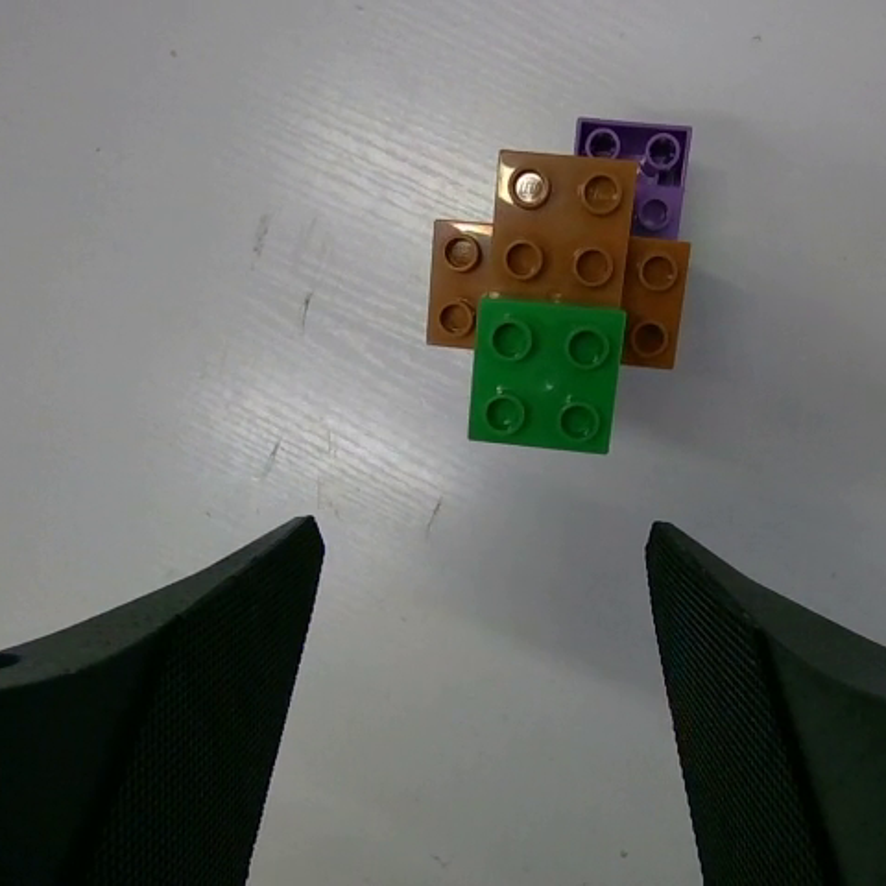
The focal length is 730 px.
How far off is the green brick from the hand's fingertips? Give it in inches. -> 1.4
